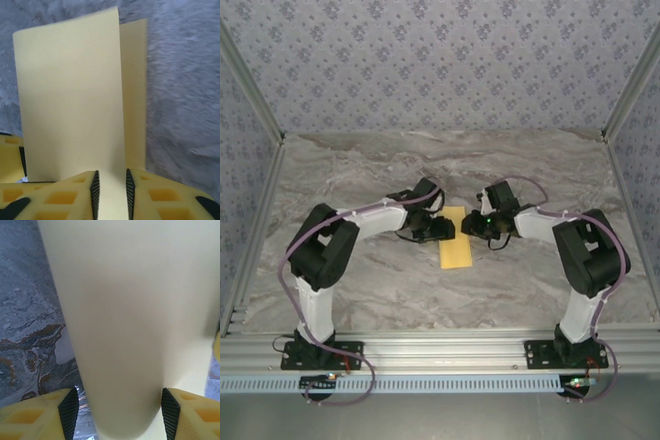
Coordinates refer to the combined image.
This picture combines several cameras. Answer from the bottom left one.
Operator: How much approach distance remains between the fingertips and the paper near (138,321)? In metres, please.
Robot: 0.016
